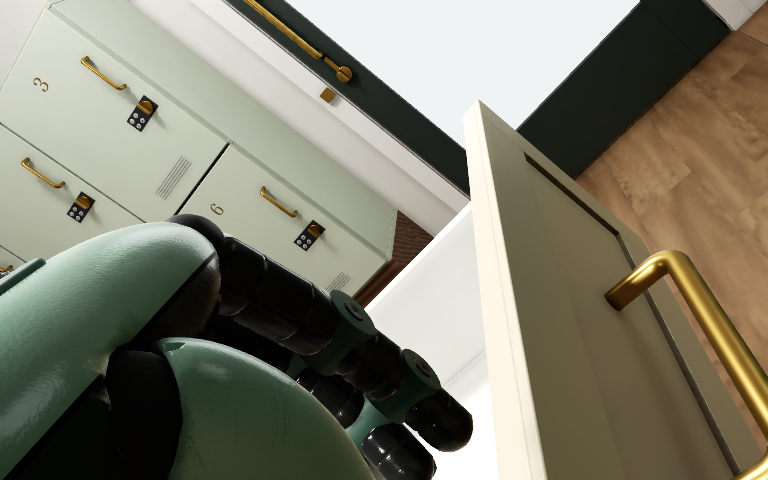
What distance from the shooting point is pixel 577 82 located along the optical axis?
7.285ft

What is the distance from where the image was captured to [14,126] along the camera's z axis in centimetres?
200.2

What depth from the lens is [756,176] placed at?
1593mm

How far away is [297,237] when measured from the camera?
210.8 centimetres

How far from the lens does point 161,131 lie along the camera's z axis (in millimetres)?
1976

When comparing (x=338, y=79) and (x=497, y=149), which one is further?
(x=338, y=79)

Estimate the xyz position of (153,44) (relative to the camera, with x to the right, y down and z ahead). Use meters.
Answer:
(-0.708, -0.601, 2.087)

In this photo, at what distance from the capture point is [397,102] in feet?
7.530

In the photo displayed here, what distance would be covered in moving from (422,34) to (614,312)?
1978 millimetres

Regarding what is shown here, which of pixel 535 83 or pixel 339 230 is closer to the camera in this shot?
pixel 339 230

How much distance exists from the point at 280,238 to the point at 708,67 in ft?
4.677

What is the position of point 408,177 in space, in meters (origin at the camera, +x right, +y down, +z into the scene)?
(0.087, -0.223, 2.420)

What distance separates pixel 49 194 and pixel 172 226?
2.232 meters

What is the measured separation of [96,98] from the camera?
194.3 centimetres

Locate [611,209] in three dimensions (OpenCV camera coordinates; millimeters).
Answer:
(686, -92, 2048)

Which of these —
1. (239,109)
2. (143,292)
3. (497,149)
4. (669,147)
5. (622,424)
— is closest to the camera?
(143,292)

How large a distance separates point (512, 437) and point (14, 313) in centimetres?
16.2

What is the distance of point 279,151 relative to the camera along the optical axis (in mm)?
2148

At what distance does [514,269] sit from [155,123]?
186.2 centimetres

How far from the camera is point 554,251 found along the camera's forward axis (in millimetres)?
359

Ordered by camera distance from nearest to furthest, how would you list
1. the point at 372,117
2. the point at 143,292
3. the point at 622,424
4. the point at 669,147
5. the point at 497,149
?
the point at 143,292
the point at 622,424
the point at 497,149
the point at 669,147
the point at 372,117

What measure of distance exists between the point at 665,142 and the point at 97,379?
216.7 cm

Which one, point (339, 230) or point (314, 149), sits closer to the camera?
point (339, 230)
